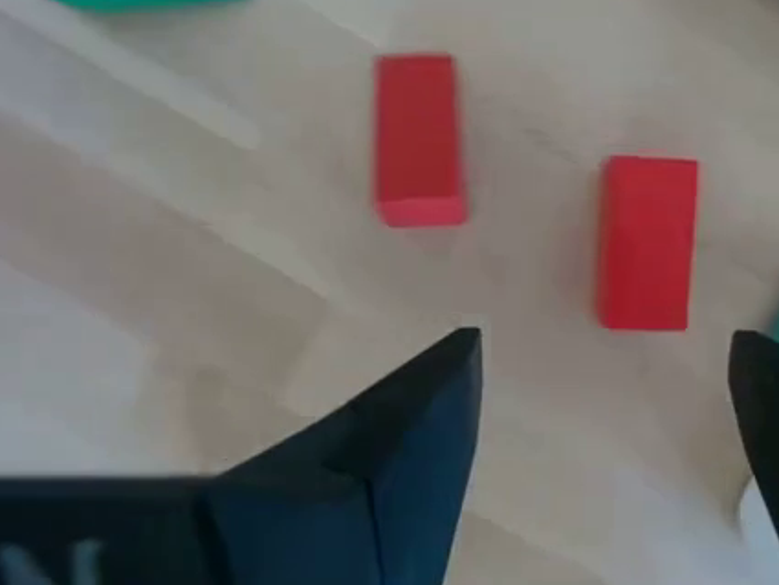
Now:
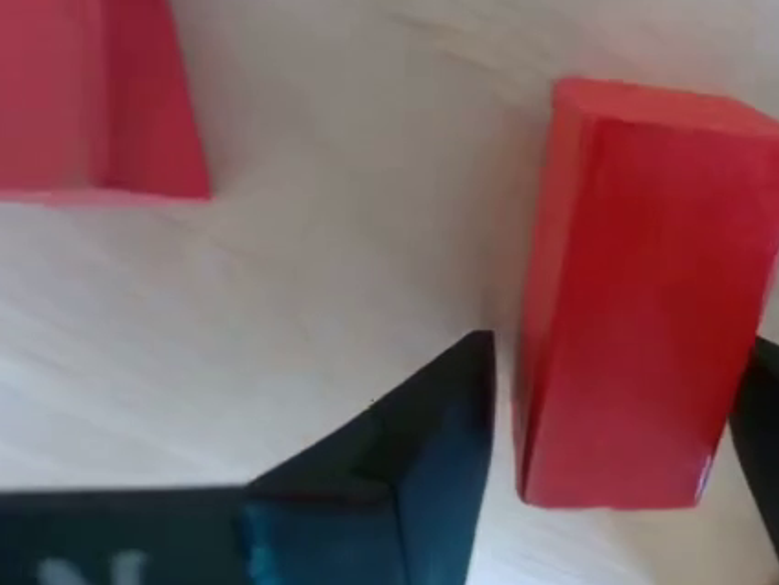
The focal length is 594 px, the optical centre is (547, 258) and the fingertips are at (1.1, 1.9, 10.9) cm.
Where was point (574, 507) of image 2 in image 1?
[626, 328]
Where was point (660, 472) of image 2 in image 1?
[669, 307]
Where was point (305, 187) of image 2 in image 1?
[503, 215]
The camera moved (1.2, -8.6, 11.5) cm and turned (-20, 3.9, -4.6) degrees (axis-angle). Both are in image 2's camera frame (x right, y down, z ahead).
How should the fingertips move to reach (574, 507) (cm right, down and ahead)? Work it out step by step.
In image 1: (626, 328)
Lens distortion: small
Corrected for the turn = (626, 328) rotated by (20, -3.9, 4.6) degrees = (588, 123)
Parallax in y = 123 − 507 = -384 px
Pixels from centre = 123 − 258 = -135 px
Depth = (focal length × move down − pixels from centre × move ahead) / parallax = (594 × (-8.6) − (-135) × 11.5) / (-384) = (-5108.4 − (-1552.5)) / (-384) = -3555.9 / (-384) = 9.3 cm
Right of the camera = (x − centre x) × depth / focal length = (574 − 547) × 9.3 / 594 = 0.4 cm
Down from the camera = (y − centre y) × depth / focal length = (507 − 258) × 9.3 / 594 = 3.9 cm
Offset = (right, down, depth) − fingertips = (0.4, 3.9, 9.3) − (1.1, 1.9, 10.9) = (-0.7, 2.0, -1.6) cm
Between the fingers? maybe
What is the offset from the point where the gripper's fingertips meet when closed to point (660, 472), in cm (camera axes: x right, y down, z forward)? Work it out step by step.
In image 1: (669, 307)
Lens distortion: small
Corrected for the turn = (669, 307) rotated by (20, -3.9, 4.6) degrees = (634, 105)
Parallax in y = 105 − 472 = -367 px
Pixels from centre = 105 − 258 = -153 px
Depth = (focal length × move down − pixels from centre × move ahead) / parallax = (594 × (-8.6) − (-153) × 11.5) / (-367) = (-5108.4 − (-1759.5)) / (-367) = -3348.9 / (-367) = 9.1 cm
Right of the camera = (x − centre x) × depth / focal length = (660 − 547) × 9.1 / 594 = 1.7 cm
Down from the camera = (y − centre y) × depth / focal length = (472 − 258) × 9.1 / 594 = 3.3 cm
Offset = (right, down, depth) − fingertips = (1.7, 3.3, 9.1) − (1.1, 1.9, 10.9) = (0.6, 1.4, -1.8) cm
Between the fingers? yes
